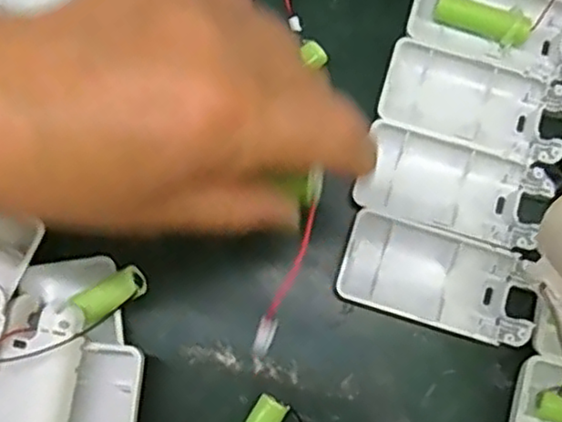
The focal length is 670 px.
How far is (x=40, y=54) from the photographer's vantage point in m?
0.193

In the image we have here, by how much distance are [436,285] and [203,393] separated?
0.126 metres

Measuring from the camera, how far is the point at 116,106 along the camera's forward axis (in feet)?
0.611

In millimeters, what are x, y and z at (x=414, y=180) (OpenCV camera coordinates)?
(68, -16, 336)

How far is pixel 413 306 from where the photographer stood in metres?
0.329

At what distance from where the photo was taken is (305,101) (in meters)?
0.201

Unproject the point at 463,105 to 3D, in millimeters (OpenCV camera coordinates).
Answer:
(95, -55, 346)

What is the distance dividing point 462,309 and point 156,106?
203 mm

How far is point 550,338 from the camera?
31.1cm

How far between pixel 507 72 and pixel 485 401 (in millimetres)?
164

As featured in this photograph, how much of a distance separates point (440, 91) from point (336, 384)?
0.158m

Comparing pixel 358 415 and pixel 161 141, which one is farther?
pixel 358 415

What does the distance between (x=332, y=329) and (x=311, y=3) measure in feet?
0.561

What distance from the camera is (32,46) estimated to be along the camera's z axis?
19.5cm

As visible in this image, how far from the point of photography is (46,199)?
0.199 meters

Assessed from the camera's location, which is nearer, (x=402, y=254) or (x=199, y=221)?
(x=199, y=221)

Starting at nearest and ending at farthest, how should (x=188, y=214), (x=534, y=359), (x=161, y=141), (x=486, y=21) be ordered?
(x=161, y=141)
(x=188, y=214)
(x=534, y=359)
(x=486, y=21)

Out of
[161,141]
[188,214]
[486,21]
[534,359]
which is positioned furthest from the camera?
[486,21]

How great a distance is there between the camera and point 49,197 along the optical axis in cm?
19.9

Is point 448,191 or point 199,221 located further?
point 448,191

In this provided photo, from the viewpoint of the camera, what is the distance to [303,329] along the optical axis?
1.079 feet

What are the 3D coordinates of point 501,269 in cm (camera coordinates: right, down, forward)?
(10.9, 2.9, 32.7)

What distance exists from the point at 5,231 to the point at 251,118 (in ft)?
0.569
